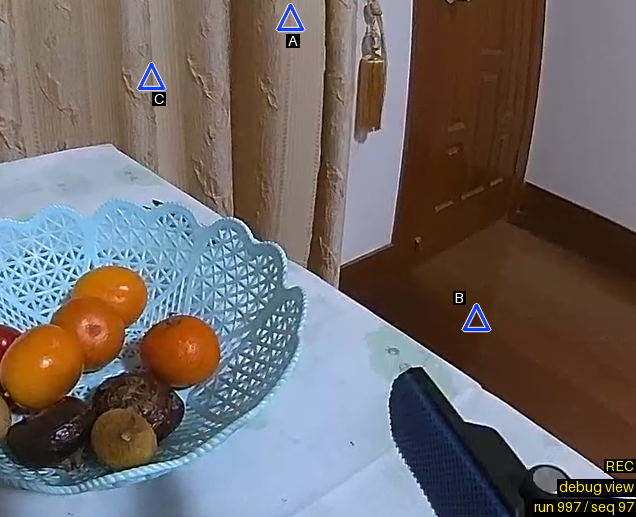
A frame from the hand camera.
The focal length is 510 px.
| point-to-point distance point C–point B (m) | 1.31 |
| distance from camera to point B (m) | 1.66 |
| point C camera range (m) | 0.75 |
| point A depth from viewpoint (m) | 0.83 |
